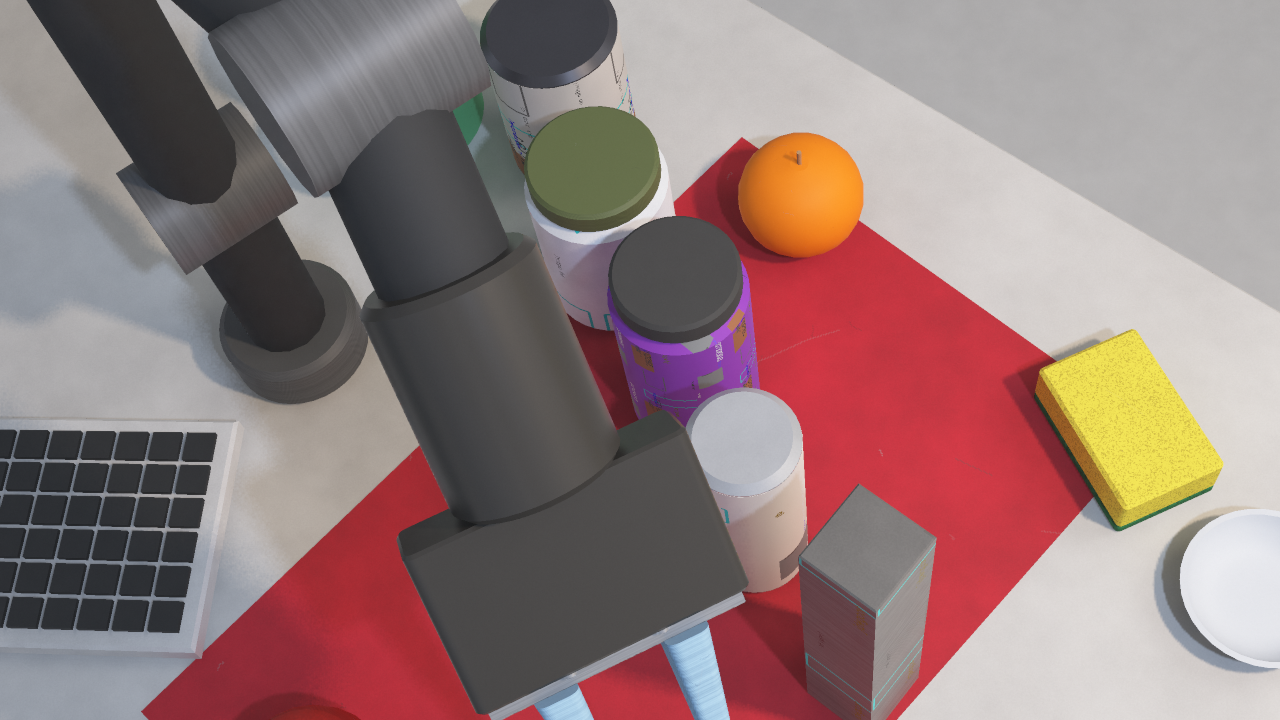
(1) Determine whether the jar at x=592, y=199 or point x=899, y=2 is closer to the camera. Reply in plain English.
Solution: The jar at x=592, y=199 is closer to the camera.
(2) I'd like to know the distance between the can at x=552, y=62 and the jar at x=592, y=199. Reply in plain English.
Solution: Somewhere around 4 inches.
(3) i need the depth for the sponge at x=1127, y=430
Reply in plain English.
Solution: Its depth is about 33 inches.
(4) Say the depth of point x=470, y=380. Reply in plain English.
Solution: Around 20 inches.
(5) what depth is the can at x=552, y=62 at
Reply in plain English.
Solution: Its depth is about 35 inches.
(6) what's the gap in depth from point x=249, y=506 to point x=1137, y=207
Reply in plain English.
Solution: Point x=1137, y=207 sits 41 inches further back.
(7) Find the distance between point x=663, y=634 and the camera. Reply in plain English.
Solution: It's roughly 22 inches from the lens.
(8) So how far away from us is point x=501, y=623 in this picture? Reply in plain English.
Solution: It's roughly 22 inches from the lens.
